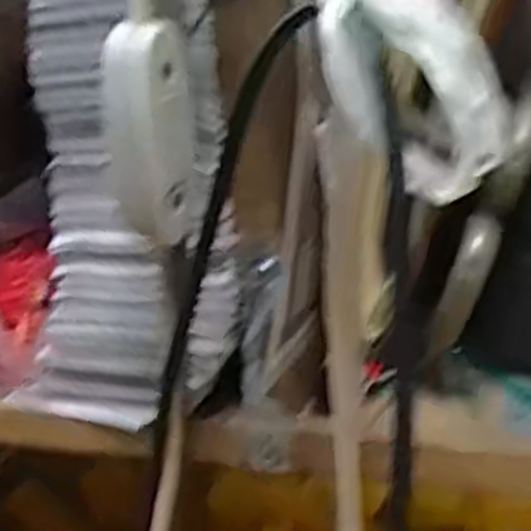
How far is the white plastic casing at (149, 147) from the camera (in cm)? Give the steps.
Opposite edges: (150, 19), (163, 248)
Physical size ≈ 6.2 cm
Size in pixels = √((163 − 150)² + (248 − 19)²) = 229 px
Focal length ≈ 890 px
Depth = focal length × physical size / size in pixels = 890 × 6.2 / 229 = 24.1 cm
